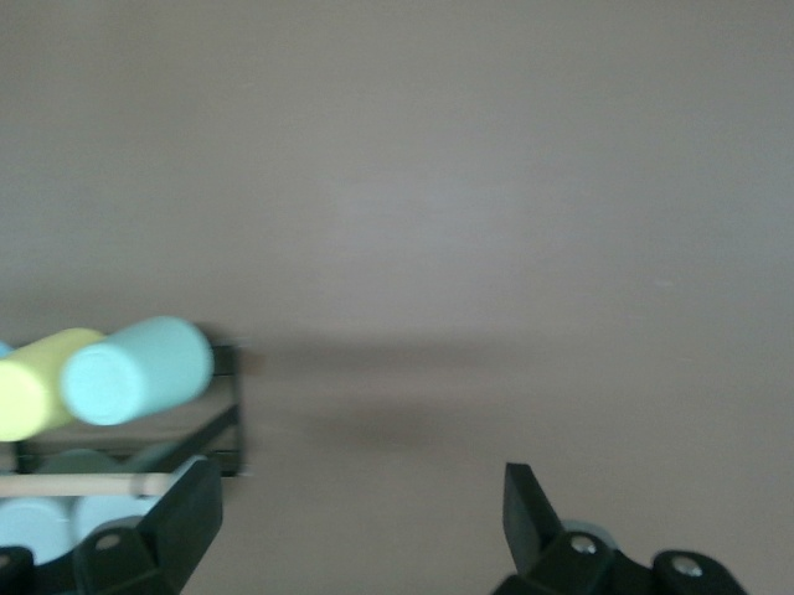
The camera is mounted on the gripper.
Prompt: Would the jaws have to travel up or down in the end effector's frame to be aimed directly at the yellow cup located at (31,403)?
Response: down

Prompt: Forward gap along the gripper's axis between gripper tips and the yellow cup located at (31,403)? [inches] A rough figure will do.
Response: 6 inches

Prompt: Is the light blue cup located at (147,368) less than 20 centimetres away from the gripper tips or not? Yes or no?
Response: no

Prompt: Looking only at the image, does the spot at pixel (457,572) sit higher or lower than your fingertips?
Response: lower

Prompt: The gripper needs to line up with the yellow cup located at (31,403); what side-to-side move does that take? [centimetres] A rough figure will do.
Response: 23 centimetres left

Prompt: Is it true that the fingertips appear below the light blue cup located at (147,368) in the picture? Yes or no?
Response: yes

